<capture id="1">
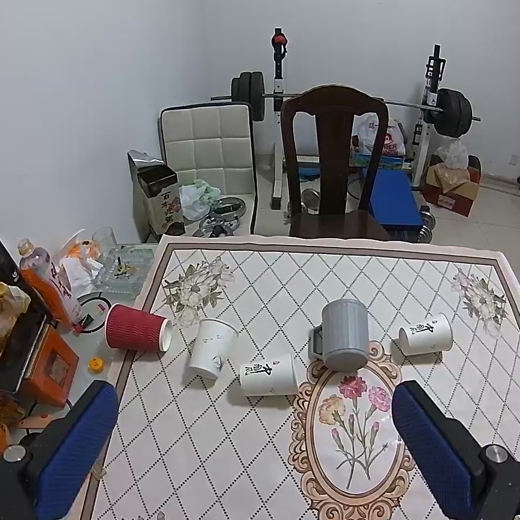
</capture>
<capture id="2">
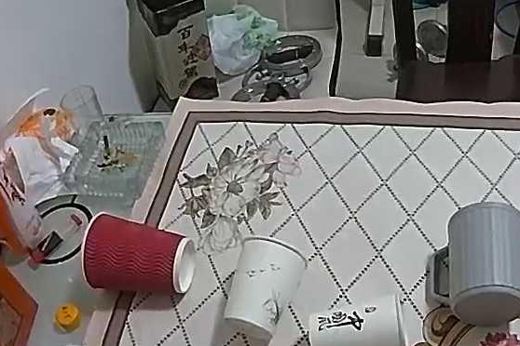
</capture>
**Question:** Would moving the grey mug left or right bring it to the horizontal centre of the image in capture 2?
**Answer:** left

